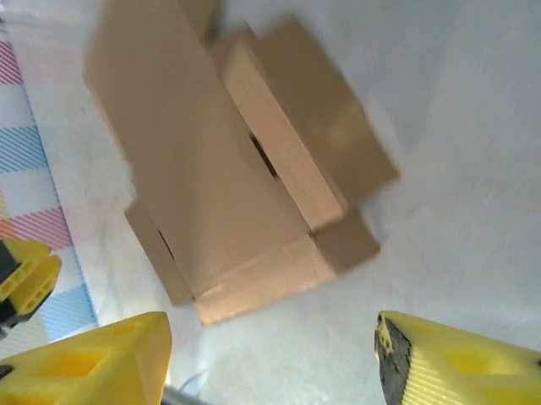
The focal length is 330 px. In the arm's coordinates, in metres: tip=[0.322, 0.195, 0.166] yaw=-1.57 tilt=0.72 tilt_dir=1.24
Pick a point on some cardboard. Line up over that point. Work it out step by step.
Cardboard: at (299, 107)
Where the gripper would land: (427, 213)
Error right in the picture: about -0.080 m
Error up in the picture: about 0.066 m
Picture right, in the arm's axes = (cos(yaw), sin(yaw)) = (cos(-1.57), sin(-1.57)) = (0.001, -1.000)
Picture up, in the arm's axes = (-sin(yaw), cos(yaw)) = (1.000, 0.001)
Move = error right * picture right + error up * picture up = -0.080 * (0.001, -1.000) + 0.066 * (1.000, 0.001) = (0.066, 0.080) m
Target = tip + move = (0.322, 0.195) + (0.066, 0.080) = (0.388, 0.275) m
Distance to move = sqrt(0.066^2 + 0.080^2) = 0.104 m
Lined up to begin with (within 0.02 m)? 0.104 >= 0.02, so no
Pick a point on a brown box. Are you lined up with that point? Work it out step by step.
Brown box: at (224, 234)
Where the gripper would land: (427, 213)
Error right in the picture: about -0.174 m
Error up in the picture: about -0.047 m
Picture right, in the arm's axes = (cos(yaw), sin(yaw)) = (cos(-1.57), sin(-1.57)) = (0.001, -1.000)
Picture up, in the arm's axes = (-sin(yaw), cos(yaw)) = (1.000, 0.001)
Move = error right * picture right + error up * picture up = -0.174 * (0.001, -1.000) + (-0.047) * (1.000, 0.001) = (-0.047, 0.174) m
Target = tip + move = (0.322, 0.195) + (-0.047, 0.174) = (0.275, 0.369) m
Distance to move = sqrt((-0.047)^2 + 0.174^2) = 0.180 m
Lined up (within 0.02 m)? 0.180 >= 0.02, so no
